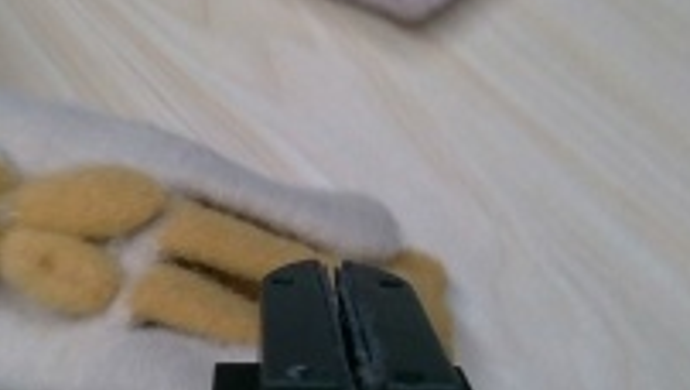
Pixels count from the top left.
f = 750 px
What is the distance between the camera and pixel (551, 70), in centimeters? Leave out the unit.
24

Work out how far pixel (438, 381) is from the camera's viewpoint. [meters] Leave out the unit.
0.08

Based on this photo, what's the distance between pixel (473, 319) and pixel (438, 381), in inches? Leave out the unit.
4

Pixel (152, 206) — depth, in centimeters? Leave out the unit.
15

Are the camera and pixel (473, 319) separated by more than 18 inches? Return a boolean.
False

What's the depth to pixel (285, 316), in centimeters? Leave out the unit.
9

